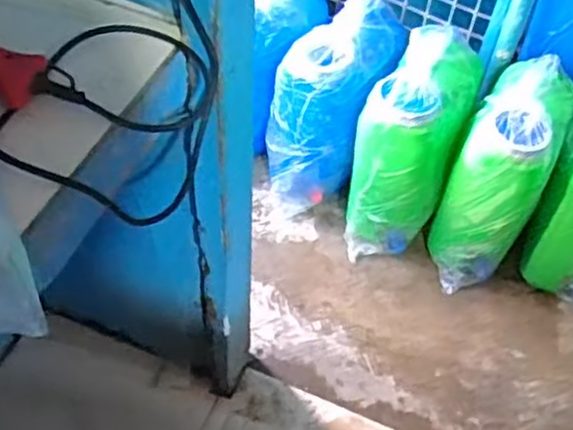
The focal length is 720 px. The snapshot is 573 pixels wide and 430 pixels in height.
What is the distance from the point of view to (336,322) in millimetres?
1565

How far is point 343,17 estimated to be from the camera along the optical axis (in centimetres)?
155.6

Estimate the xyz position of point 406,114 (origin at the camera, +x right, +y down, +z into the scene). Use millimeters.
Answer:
(227, -190, 1356)

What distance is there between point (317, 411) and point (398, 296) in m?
0.339

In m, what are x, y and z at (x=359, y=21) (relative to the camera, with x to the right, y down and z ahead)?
(0.152, -0.403, 1.504)

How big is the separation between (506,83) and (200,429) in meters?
0.918

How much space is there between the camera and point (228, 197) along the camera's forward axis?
3.135 ft

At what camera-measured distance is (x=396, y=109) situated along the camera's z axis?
4.476 ft

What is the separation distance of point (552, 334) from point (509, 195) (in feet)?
1.213

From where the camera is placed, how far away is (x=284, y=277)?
1656mm

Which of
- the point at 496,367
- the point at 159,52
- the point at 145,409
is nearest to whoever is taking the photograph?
the point at 159,52

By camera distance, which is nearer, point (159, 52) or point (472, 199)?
point (159, 52)

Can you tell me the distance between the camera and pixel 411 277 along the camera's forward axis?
1633 mm

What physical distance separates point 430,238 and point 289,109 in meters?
0.442

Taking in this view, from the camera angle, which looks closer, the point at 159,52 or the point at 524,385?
the point at 159,52

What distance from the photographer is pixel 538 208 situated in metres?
1.513

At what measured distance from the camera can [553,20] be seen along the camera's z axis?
152.7cm

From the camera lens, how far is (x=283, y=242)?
1.709m

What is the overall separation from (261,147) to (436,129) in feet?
1.549

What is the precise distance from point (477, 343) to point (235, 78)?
3.198ft

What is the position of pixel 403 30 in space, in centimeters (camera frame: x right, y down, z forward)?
(26.2, -41.1, 160.0)

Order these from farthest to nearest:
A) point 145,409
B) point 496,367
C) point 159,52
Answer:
point 496,367 > point 145,409 > point 159,52

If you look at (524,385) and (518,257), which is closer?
(524,385)
